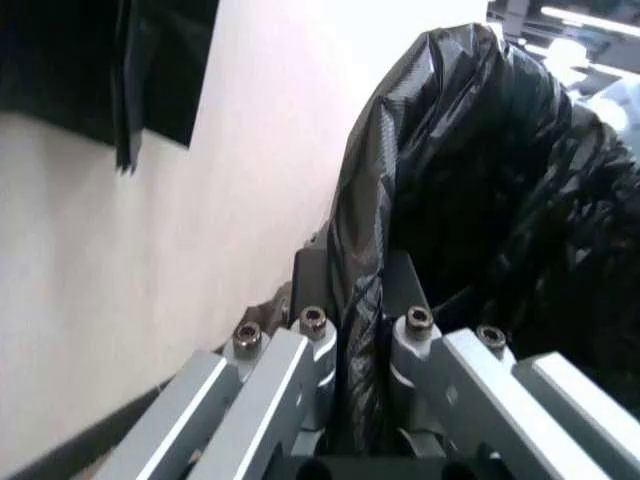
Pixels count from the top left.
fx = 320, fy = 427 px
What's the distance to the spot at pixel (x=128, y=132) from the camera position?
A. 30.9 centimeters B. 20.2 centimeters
A. 30.9 centimeters
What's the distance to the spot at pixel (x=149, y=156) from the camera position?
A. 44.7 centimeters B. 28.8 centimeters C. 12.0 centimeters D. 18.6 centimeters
A. 44.7 centimeters
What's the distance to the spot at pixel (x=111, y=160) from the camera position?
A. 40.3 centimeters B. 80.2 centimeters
A. 40.3 centimeters
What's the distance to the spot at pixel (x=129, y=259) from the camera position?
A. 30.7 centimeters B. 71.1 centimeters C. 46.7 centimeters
C. 46.7 centimeters
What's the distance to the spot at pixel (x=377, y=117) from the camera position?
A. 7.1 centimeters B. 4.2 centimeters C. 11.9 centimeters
C. 11.9 centimeters
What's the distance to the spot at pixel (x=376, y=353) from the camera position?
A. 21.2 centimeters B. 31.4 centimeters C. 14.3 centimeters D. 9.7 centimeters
D. 9.7 centimeters
